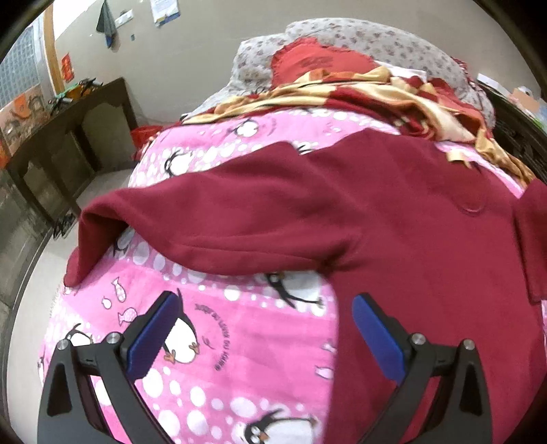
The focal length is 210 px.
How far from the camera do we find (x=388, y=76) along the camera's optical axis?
13.29 inches

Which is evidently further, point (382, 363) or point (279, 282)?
point (279, 282)

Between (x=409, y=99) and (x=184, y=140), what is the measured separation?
15.40 inches

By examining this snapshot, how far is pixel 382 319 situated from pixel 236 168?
195mm

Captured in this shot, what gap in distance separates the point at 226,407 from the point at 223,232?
0.15m

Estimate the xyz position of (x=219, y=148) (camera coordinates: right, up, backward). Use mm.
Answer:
(-63, 119, -272)

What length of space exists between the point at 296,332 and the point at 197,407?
99mm

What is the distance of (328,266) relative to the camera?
0.17m

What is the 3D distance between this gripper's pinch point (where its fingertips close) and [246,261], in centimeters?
3.4

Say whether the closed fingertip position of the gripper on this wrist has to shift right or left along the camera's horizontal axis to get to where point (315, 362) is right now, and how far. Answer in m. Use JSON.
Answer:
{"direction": "right", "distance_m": 0.038}

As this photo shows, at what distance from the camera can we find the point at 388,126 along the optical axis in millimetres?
262

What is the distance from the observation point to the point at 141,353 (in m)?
0.06

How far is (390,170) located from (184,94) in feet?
4.59

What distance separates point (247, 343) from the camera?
0.469 feet

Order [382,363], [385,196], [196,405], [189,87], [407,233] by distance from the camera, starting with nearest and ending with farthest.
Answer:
[382,363]
[196,405]
[407,233]
[385,196]
[189,87]

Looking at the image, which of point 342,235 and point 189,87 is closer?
point 342,235

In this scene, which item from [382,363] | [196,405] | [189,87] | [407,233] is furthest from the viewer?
[189,87]

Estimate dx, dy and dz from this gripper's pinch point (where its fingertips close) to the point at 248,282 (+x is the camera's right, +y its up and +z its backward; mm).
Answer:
(-13, -7, -42)

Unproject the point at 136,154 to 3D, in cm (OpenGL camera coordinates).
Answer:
(-30.2, 18.6, -40.1)

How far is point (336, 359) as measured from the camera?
0.13 meters

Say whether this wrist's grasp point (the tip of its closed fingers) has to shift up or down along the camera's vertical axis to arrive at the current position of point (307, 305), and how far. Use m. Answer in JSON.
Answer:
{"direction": "down", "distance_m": 0.024}

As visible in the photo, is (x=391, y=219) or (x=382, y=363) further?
(x=391, y=219)

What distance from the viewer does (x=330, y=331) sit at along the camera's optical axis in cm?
14.6

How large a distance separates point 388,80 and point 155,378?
0.67 meters

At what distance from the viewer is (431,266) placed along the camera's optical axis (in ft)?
0.48

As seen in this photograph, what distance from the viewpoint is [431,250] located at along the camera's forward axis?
0.15 meters

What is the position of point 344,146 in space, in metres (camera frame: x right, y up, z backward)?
(0.092, 0.100, -0.213)
